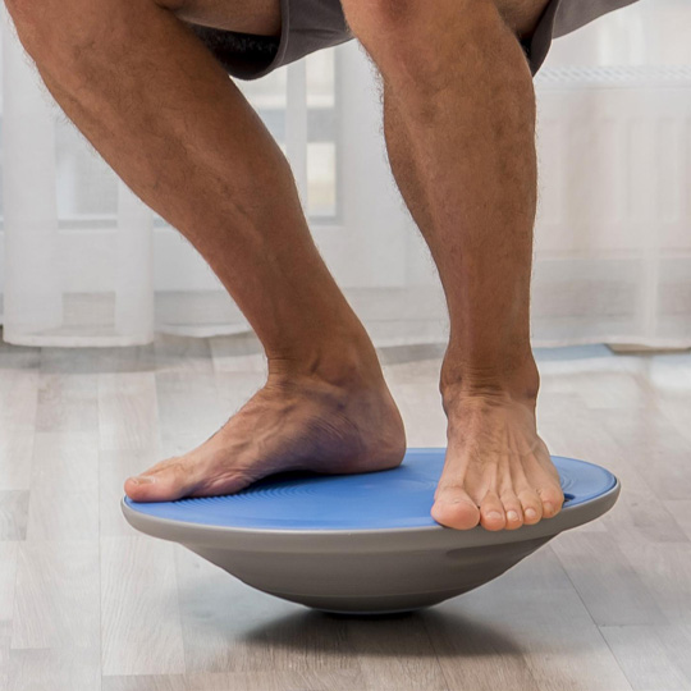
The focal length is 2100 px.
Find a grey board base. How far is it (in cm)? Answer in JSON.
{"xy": [366, 557], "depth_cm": 168.9}
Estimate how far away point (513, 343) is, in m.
1.824
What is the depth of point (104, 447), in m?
2.407
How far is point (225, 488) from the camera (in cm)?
182.3
